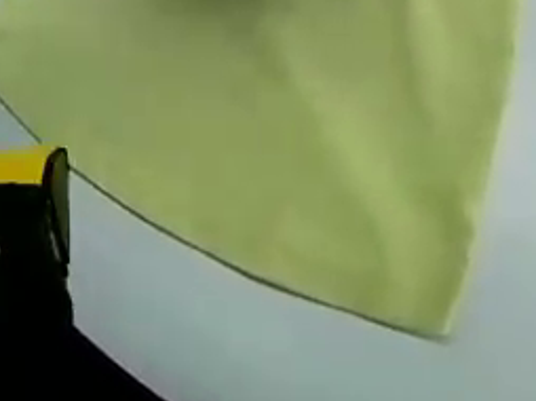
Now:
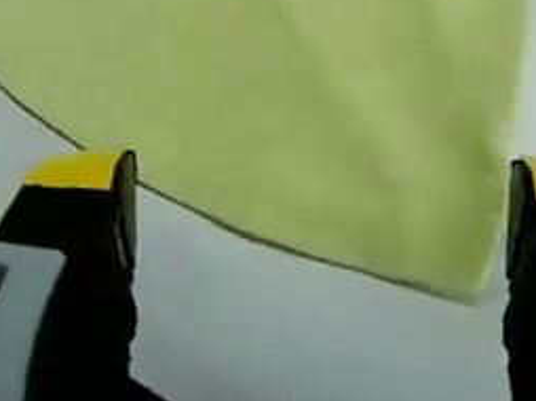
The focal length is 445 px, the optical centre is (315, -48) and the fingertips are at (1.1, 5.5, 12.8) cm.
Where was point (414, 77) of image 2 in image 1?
[403, 140]
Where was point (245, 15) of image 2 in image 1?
[254, 85]
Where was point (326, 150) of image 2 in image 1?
[321, 206]
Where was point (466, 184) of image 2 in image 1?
[444, 238]
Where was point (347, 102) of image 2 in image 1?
[342, 164]
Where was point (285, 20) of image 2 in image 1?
[290, 89]
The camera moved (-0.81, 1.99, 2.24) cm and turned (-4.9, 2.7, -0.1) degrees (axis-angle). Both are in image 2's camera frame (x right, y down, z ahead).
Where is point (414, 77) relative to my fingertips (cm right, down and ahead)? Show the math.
Match in image 1: (403, 140)
Lens distortion: large, but it mostly cancels out here
Corrected for the turn = (403, 140) rotated by (4.9, -2.7, 0.1) degrees = (379, 95)
Parallax in x = 379 - 414 = -35 px
Pixels from centre = 379 - 315 = 64 px
Depth = (focal length × move right - pixels from centre × move ahead) / parallax = (445 × (-0.81) - 64 × 2.24) / (-35) = (-360.45 - 143.36) / (-35) = -503.81 / (-35) = 14.4 cm
Right of the camera ≈ 3.4 cm
Down from the camera ≈ 4.2 cm
From the fingertips = (right, down, depth) - fingertips = (3.4, 4.2, 14.4) - (1.1, 5.5, 12.8) = (2.3, -1.3, 1.6) cm
Would the fingertips close on that exact spot? no
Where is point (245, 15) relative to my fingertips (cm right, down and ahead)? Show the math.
Match in image 1: (254, 85)
Lens distortion: too large to triangulate
Depth ≈ 17.4 cm
Right of the camera = (x - centre x) × depth / focal length = (245 - 315) × 17.4 / 445 = -2.7 cm
Down from the camera = (y - centre y) × depth / focal length = (15 - (-48)) × 17.4 / 445 = 2.5 cm
From the fingertips = (right, down, depth) - fingertips = (-2.7, 2.5, 17.4) - (1.1, 5.5, 12.8) = (-3.8, -3.0, 4.6) cm
Would the fingertips close on that exact spot? no
